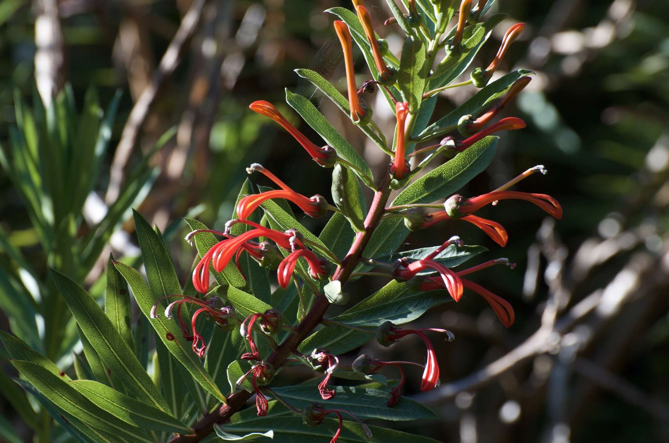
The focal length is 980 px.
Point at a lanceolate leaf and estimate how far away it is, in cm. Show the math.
Position in the image: (356, 402)
Endpoints: (272, 389), (435, 416)
Size in pixels = √((435 − 272)² + (416 − 389)²) = 165 px
Actual size ≈ 5.1 cm
Distance = focal length × actual size / size in pixels = 980 × 5.1 / 165 = 30.3 cm
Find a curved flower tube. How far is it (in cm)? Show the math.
Position in the image: (483, 200)
Endpoints: (443, 204), (559, 203)
Size in pixels = √((559 − 443)² + (204 − 203)²) = 116 px
Actual size ≈ 3.6 cm
Distance = focal length × actual size / size in pixels = 980 × 3.6 / 116 = 30.4 cm
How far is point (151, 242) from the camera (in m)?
0.32
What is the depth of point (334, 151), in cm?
31.1
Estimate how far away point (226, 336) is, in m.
0.33
